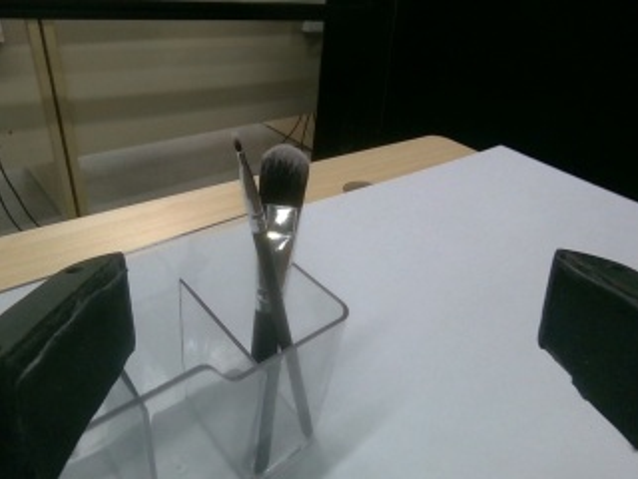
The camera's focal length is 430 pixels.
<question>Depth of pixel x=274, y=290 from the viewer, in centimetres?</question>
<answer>17.2</answer>
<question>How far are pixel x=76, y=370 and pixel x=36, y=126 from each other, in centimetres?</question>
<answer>137.0</answer>
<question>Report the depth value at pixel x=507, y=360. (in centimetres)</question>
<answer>28.0</answer>
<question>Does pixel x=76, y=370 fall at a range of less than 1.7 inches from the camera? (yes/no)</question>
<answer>no</answer>
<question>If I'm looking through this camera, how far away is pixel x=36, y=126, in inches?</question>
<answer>45.7</answer>
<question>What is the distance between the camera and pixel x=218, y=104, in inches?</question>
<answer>61.9</answer>
